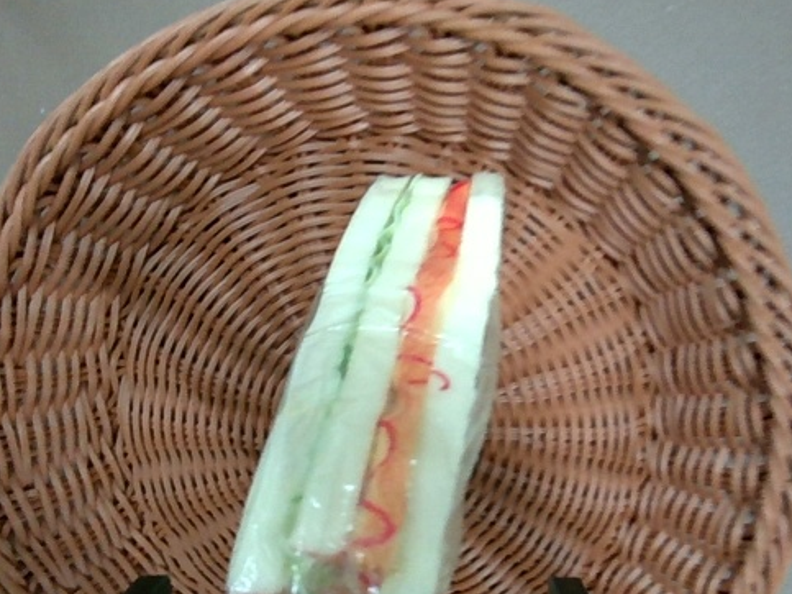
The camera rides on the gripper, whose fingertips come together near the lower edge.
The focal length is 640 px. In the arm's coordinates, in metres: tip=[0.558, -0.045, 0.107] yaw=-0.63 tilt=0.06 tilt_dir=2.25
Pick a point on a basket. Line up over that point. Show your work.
Basket: pixel (158, 235)
Where the gripper would land: (365, 586)
Offset right in the picture ≈ -0.091 m
Offset up in the picture ≈ 0.097 m
Picture right, in the arm's axes = (cos(yaw), sin(yaw)) = (cos(-0.63), sin(-0.63)) = (0.808, -0.589)
Picture up, in the arm's axes = (-sin(yaw), cos(yaw)) = (0.589, 0.808)
Move = offset right * picture right + offset up * picture up = -0.091 * (0.808, -0.589) + 0.097 * (0.589, 0.808) = (-0.016, 0.132) m
Target = tip + move = (0.558, -0.045) + (-0.016, 0.132) = (0.542, 0.087) m
Length of the move = sqrt((-0.016)^2 + 0.132^2) = 0.133 m
Lined up to begin with (within 0.02 m)? 0.133 >= 0.02, so no
